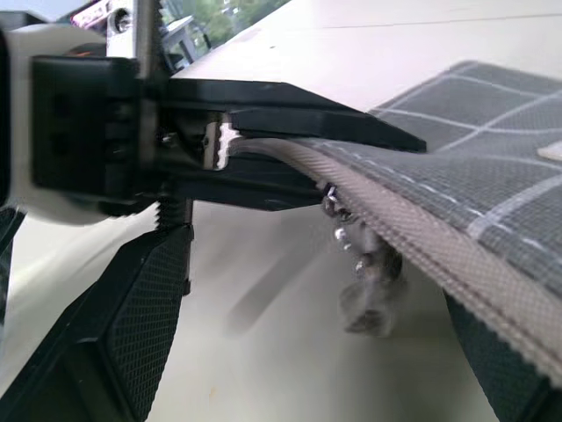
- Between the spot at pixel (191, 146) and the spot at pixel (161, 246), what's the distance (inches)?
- Around 1.7 inches, point to point.
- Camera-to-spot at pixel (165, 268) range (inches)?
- The spot at pixel (165, 268) sits about 3.1 inches away.
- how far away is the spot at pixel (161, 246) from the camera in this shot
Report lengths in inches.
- Maybe 3.1 inches.
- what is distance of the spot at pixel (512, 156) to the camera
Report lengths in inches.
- Roughly 2.9 inches from the viewpoint.
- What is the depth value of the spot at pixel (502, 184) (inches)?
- The depth is 2.5 inches.
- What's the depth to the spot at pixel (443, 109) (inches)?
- It's about 4.5 inches away.
